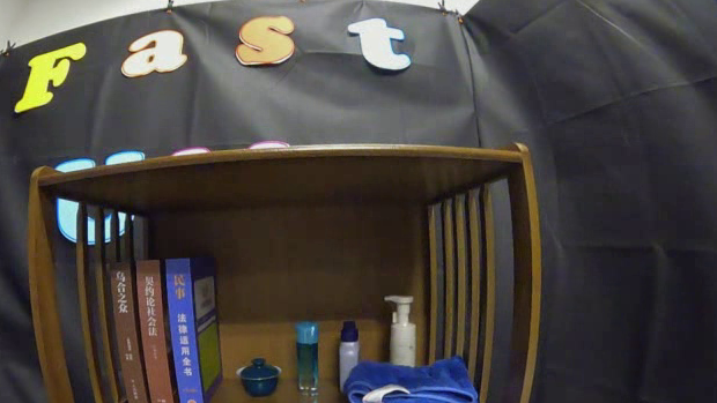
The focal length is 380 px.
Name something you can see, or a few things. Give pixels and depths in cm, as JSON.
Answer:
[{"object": "small white bottle", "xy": [348, 351], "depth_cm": 56.2}, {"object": "wooden cabinet", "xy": [525, 313], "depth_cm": 37.1}, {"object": "pump bottle", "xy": [401, 328], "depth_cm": 59.2}, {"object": "folded blue towel", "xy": [418, 398], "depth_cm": 39.7}, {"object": "small lidded teal pot", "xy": [259, 377], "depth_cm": 52.0}]

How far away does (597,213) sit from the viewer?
0.845 metres

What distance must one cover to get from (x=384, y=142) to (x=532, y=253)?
0.785m

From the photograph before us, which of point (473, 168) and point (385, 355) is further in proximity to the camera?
point (385, 355)

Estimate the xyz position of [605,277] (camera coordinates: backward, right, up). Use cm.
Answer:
(-79.0, 62.9, -17.0)

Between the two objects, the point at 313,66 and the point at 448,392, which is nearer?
the point at 448,392

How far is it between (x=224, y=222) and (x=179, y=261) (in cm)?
19.0

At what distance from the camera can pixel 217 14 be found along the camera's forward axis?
1.105 m

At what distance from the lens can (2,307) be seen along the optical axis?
758 mm

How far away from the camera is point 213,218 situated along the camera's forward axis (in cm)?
67.0

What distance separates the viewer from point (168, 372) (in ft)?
1.468

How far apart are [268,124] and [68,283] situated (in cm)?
78.5

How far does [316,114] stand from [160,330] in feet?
2.685

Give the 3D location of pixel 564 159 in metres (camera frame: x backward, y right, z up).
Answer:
(-0.960, 0.583, 0.166)

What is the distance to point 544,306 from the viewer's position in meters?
0.948

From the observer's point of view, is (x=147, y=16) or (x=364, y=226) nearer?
(x=364, y=226)

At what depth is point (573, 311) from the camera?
2.817 ft

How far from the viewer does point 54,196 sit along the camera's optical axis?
13.64 inches
